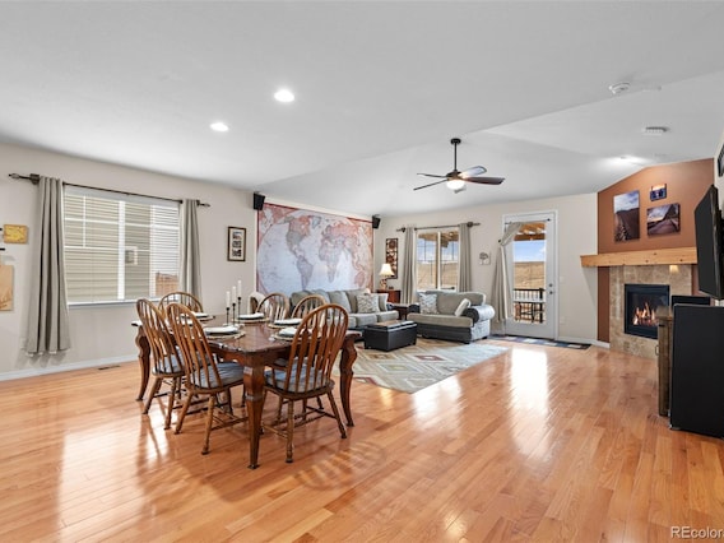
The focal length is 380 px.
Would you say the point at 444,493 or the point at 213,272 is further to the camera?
the point at 213,272

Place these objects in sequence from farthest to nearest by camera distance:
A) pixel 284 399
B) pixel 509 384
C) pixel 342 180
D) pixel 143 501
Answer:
pixel 342 180 > pixel 509 384 > pixel 284 399 > pixel 143 501

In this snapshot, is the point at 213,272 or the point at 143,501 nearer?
the point at 143,501

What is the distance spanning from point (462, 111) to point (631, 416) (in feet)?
9.90

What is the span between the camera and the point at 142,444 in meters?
2.65

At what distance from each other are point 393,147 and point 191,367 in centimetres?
309

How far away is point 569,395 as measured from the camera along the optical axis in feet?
13.0

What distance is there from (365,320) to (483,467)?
4736 millimetres

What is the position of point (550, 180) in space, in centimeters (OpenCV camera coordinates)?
(318, -155, 670)

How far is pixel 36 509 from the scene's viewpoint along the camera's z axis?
1896mm

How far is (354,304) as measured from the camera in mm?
7802

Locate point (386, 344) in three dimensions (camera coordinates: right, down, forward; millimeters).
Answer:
(374, 1138, 5995)

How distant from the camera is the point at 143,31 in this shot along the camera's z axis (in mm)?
2204

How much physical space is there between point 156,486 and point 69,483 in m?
0.51

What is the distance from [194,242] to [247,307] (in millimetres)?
1394

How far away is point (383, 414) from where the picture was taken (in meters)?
3.36

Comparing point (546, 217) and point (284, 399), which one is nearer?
point (284, 399)

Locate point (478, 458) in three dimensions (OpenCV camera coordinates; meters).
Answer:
(0.77, 1.24, 2.58)

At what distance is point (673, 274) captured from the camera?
5.53 meters

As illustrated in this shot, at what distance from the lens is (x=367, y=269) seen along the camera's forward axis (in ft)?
31.0

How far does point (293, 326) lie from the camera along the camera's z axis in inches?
129

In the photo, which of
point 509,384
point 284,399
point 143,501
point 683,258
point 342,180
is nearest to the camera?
point 143,501

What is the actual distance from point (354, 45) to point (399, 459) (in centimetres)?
265
